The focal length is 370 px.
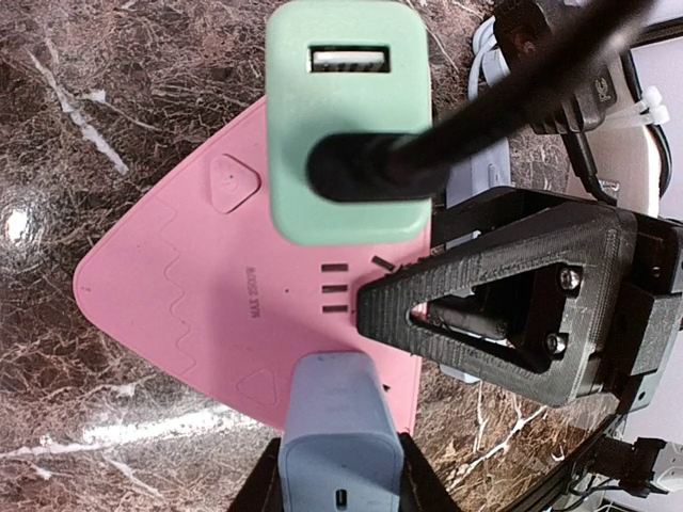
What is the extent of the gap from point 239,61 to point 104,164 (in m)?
0.09

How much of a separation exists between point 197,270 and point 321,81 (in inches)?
2.66

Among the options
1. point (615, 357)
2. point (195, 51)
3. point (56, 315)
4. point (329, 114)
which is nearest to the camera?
point (329, 114)

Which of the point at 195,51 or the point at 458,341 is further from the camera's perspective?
the point at 195,51

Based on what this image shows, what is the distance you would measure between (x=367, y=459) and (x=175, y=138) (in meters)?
0.15

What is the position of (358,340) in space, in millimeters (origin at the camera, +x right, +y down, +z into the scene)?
(8, 26, 112)

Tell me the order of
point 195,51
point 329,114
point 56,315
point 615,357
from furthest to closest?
point 195,51
point 56,315
point 615,357
point 329,114

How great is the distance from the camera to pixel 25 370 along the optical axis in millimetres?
122

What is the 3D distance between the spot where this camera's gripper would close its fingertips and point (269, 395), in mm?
33

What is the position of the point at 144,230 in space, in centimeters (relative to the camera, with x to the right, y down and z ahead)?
(-5.7, -0.8, 10.1)

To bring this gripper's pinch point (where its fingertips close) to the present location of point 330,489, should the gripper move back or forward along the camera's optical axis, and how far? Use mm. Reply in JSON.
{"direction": "back", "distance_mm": 24}

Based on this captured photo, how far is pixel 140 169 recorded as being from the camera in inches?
5.87

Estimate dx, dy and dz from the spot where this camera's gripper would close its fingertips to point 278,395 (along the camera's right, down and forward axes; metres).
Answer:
(-0.020, -0.008, 0.023)

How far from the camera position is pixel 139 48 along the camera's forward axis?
14.3cm

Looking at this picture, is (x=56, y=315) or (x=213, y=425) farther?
(x=213, y=425)

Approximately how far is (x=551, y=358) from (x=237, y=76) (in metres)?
0.18

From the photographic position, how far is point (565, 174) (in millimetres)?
334

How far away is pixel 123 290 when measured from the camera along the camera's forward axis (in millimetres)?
103

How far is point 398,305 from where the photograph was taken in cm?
10.2

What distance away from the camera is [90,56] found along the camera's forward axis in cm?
13.2

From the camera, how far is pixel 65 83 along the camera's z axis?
0.418 ft

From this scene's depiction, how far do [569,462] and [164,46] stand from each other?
620mm

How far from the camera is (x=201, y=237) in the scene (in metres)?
0.10

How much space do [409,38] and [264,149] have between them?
5.4 centimetres

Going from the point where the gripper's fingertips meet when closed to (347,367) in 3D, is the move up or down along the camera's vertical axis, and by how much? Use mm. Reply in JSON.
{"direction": "up", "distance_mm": 23}

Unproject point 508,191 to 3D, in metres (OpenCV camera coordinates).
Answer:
(0.072, -0.027, 0.136)

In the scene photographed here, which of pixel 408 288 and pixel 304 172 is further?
pixel 408 288
